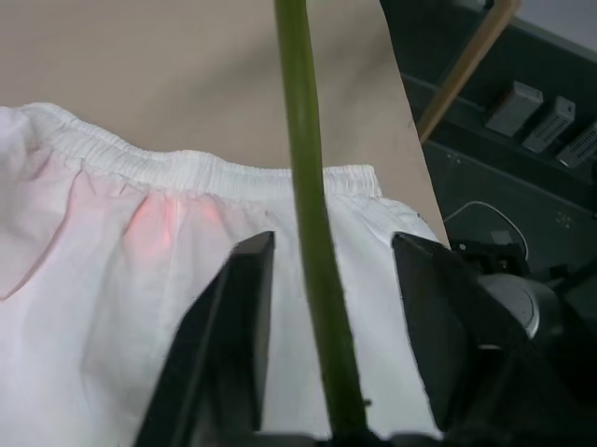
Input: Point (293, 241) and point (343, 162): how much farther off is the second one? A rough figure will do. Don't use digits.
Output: six centimetres
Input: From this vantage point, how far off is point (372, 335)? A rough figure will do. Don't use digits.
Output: twenty centimetres
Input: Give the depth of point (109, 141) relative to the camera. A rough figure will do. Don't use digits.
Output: twenty-three centimetres
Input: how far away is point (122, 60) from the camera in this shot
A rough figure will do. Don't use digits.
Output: twenty-eight centimetres
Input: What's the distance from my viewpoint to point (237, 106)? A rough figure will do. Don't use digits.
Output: twenty-eight centimetres
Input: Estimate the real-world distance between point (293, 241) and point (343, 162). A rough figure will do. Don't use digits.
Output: nine centimetres
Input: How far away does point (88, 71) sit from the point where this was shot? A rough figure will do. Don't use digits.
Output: twenty-seven centimetres
